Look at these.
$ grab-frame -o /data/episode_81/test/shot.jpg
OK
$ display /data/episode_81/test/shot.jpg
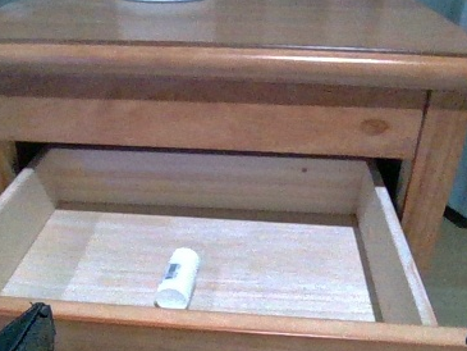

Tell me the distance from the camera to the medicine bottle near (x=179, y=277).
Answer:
424 mm
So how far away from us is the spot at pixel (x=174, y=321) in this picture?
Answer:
281 mm
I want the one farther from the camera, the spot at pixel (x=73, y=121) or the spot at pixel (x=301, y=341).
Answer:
the spot at pixel (x=73, y=121)
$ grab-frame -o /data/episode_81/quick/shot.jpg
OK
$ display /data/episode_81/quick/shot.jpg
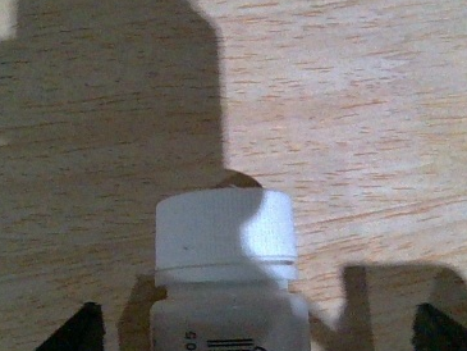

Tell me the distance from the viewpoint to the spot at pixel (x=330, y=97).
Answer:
125 mm
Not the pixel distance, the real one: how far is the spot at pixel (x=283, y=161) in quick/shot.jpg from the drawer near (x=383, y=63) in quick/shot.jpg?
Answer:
36 mm
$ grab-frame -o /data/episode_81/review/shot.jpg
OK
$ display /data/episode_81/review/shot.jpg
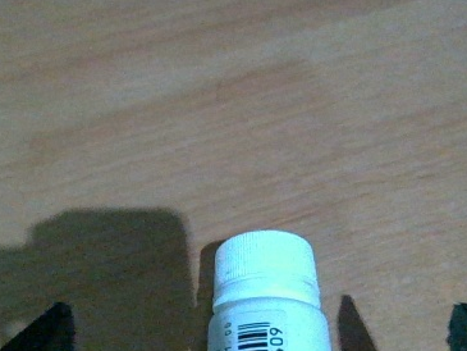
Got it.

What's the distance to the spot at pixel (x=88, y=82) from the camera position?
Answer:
202 mm
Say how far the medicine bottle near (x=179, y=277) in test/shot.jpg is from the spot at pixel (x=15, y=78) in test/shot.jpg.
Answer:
224 mm
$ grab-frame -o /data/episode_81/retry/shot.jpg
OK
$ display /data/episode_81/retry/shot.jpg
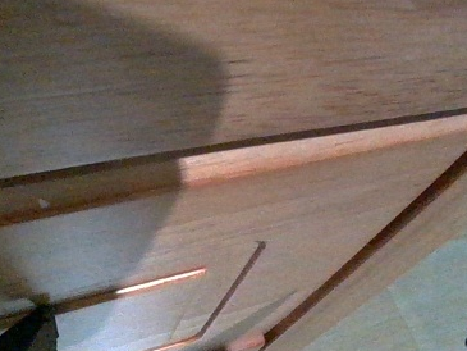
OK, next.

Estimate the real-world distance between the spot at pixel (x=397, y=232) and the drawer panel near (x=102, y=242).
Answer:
85 mm
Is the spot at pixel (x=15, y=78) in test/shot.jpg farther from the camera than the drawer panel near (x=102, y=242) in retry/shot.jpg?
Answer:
yep
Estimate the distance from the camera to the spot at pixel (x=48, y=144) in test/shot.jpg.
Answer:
507 mm
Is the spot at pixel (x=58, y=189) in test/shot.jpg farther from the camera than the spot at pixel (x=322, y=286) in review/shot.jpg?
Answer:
yep
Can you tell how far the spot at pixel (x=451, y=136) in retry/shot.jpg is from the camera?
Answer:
93 mm
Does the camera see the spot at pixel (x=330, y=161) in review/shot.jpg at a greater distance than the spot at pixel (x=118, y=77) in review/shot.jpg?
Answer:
nope
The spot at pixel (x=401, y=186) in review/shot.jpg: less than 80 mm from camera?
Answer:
nope
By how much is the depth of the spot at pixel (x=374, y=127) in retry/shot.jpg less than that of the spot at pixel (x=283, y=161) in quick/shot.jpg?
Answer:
39 mm
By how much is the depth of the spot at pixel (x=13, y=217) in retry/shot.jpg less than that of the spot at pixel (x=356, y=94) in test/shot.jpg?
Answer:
367 mm
